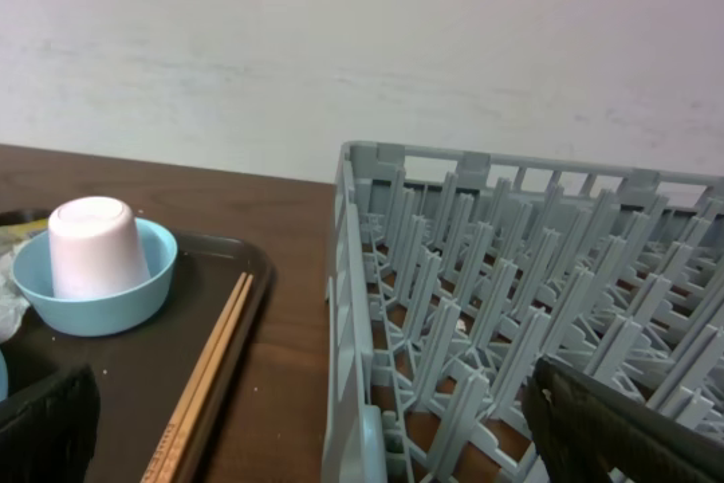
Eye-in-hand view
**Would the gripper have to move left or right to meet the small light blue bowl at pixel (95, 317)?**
Left.

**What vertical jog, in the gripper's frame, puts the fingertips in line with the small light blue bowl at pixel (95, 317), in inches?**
Down: 4.2 inches.

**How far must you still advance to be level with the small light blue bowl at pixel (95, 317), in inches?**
7.3 inches.

